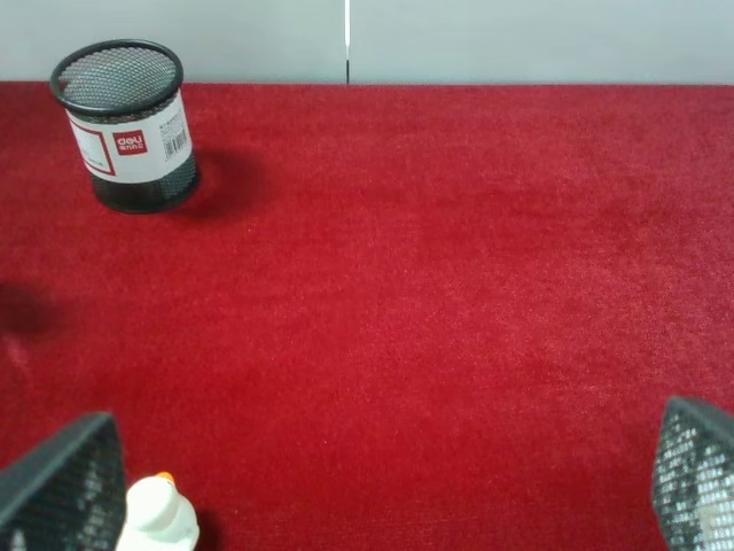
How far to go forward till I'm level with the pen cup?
389 mm
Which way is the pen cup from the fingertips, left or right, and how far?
left by 170 mm
